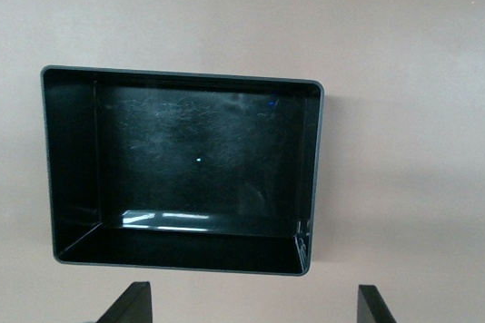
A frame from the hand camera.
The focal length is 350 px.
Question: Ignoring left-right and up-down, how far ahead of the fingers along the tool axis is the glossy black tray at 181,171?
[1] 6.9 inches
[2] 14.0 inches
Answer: 2

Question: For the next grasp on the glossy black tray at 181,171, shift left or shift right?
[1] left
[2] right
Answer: 1

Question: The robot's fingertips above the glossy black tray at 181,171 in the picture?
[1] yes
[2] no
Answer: 2

